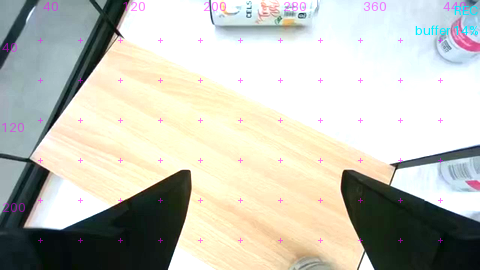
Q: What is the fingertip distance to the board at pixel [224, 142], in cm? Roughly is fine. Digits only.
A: 19
